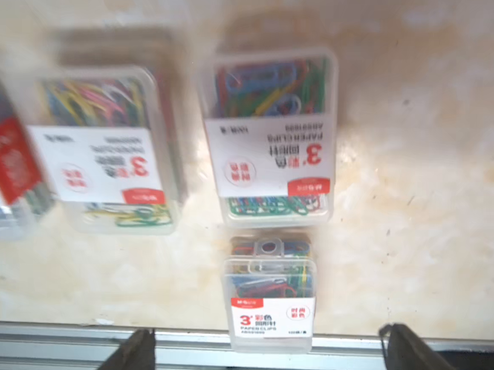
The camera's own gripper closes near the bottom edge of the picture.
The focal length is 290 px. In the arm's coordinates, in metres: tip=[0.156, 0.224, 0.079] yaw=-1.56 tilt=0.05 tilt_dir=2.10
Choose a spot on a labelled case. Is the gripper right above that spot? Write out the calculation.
Labelled case: pixel (269, 269)
Where the gripper would land: (275, 218)
Offset right in the image: about -0.002 m
Offset up in the image: about -0.020 m
Image right, in the arm's axes = (cos(yaw), sin(yaw)) = (cos(-1.56), sin(-1.56)) = (0.011, -1.000)
Image up, in the arm's axes = (-sin(yaw), cos(yaw)) = (1.000, 0.011)
Move = offset right * image right + offset up * image up = -0.002 * (0.011, -1.000) + (-0.020) * (1.000, 0.011) = (-0.020, 0.002) m
Goal = tip + move = (0.156, 0.224) + (-0.020, 0.002) = (0.136, 0.226) m
Distance to move = sqrt((-0.020)^2 + 0.002^2) = 0.02010 m
Lined up (within 0.02 m)? 0.02010 >= 0.02, so no
